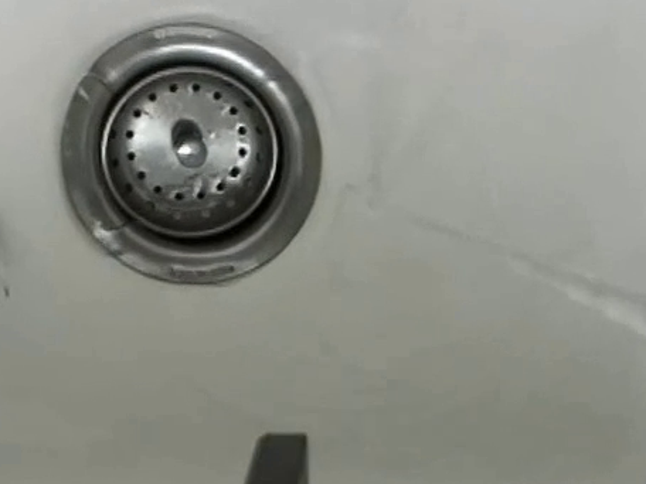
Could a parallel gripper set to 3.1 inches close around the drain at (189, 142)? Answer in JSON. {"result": false}
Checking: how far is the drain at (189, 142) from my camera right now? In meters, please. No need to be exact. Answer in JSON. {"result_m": 0.46}
